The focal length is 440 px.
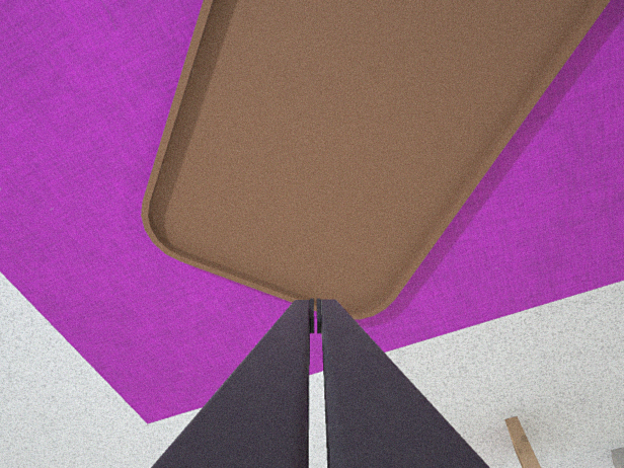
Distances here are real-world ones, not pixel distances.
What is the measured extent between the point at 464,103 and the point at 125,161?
8.93 inches

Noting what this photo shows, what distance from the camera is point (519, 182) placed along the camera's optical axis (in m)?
0.306

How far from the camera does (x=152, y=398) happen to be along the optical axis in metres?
0.420

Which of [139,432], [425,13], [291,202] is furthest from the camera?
[139,432]

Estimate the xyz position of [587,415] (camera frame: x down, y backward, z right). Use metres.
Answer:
(0.738, -1.781, 1.116)

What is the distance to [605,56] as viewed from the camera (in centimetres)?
26.4

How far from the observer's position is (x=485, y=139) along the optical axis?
0.287 metres

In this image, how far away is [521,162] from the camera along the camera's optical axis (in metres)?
0.298

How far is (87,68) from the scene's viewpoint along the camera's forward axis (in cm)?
26.8

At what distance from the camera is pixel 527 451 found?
5.433ft

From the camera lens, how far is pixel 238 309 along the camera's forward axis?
0.364m

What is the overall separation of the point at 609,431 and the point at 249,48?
87.72 inches

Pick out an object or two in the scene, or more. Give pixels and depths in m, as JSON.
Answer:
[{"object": "tray", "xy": [346, 129], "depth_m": 0.284}]

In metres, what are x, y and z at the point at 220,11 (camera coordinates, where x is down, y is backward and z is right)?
(-0.127, -0.249, -0.052)

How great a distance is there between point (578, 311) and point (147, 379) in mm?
1539

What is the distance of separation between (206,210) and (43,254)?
138 mm

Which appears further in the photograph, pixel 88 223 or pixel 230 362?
pixel 230 362
